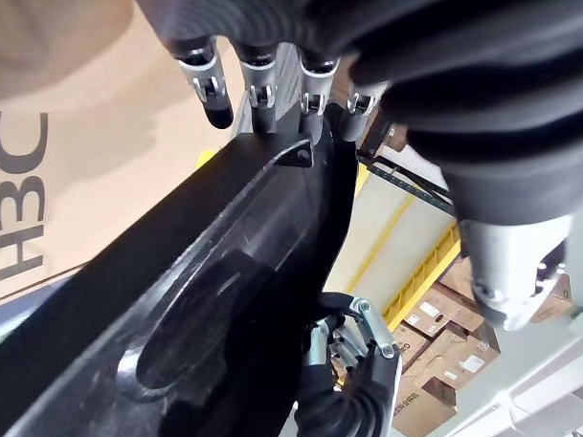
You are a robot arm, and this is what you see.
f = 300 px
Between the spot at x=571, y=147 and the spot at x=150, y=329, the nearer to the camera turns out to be the spot at x=571, y=147.
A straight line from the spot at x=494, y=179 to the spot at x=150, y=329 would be 5.8 in long.
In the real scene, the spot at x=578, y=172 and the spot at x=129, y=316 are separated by 4.6 in, point to point.
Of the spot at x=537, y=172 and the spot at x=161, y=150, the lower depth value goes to the spot at x=537, y=172.
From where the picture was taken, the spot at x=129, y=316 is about 2.7 in away.
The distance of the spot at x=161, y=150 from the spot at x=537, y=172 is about 15.7 in.
